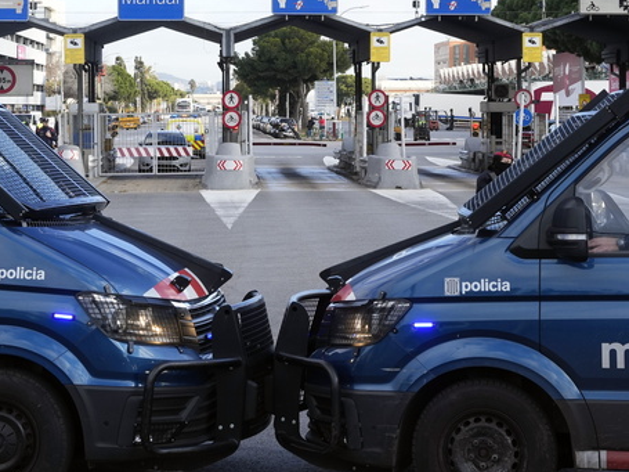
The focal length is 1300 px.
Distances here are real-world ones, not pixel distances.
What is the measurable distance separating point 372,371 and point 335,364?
0.75ft

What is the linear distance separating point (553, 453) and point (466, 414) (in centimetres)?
42

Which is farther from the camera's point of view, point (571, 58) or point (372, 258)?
point (571, 58)

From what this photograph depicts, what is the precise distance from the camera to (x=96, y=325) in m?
5.92

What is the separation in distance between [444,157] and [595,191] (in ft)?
167

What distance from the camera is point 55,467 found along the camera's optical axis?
595 cm

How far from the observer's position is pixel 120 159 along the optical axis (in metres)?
41.4

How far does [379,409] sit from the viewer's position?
6.05 metres

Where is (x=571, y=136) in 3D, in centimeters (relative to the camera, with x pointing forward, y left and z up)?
(619, -121, 47)

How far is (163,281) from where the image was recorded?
6165 millimetres

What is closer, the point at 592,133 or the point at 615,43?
the point at 592,133

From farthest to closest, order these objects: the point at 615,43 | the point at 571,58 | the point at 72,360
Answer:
1. the point at 615,43
2. the point at 571,58
3. the point at 72,360

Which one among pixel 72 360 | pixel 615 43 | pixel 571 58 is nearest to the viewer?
pixel 72 360

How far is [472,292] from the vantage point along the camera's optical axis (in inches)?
237

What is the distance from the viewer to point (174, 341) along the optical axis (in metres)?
6.09

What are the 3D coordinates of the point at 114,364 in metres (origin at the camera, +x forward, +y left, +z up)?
(5.92, 0.92, -0.59)

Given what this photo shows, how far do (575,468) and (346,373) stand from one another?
3.65ft

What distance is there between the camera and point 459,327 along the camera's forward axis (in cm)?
598

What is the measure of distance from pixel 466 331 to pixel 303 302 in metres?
1.51

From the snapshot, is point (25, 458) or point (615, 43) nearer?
point (25, 458)

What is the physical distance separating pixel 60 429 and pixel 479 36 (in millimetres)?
38427

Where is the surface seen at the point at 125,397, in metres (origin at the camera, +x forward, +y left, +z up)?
(5.91, 0.86, -0.74)

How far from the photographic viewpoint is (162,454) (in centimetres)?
602
